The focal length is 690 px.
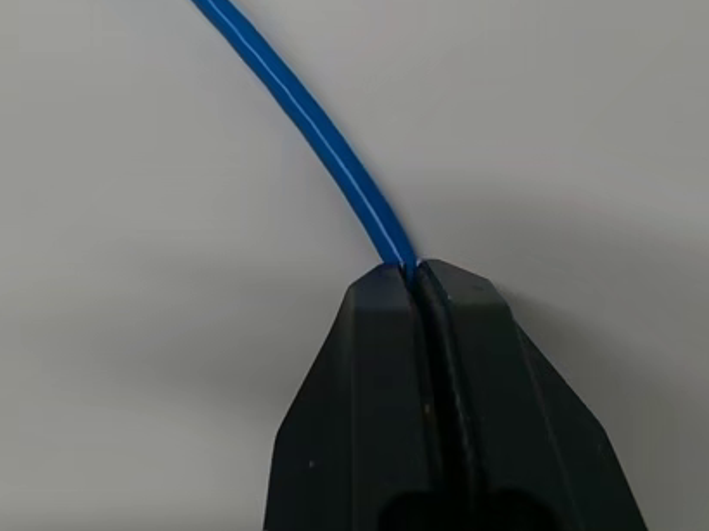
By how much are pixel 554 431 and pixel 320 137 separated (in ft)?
0.165

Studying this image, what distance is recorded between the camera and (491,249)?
98mm

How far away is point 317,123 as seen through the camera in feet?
0.313

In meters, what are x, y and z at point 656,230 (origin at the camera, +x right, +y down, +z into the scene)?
(0.043, -0.005, 0.098)

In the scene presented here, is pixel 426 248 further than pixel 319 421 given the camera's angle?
Yes

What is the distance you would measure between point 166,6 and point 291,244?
41 millimetres

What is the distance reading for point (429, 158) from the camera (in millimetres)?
99

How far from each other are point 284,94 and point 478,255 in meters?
0.036

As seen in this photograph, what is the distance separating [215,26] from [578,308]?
67 millimetres

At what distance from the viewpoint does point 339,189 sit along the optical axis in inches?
3.92

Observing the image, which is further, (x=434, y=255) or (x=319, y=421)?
(x=434, y=255)

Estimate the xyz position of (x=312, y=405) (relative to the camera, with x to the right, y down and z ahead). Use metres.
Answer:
(-0.004, 0.014, 0.069)

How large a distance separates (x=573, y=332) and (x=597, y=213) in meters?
0.017

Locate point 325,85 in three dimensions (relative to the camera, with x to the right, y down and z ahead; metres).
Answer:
(-0.004, -0.026, 0.099)

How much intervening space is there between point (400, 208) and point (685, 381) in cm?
4.6

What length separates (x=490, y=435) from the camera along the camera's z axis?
0.210 feet

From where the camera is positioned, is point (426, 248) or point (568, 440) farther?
point (426, 248)

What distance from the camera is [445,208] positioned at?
0.098 metres

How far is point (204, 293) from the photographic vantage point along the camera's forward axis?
0.100 metres

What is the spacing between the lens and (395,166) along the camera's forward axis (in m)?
0.099

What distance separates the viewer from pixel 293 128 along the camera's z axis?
10.1 centimetres
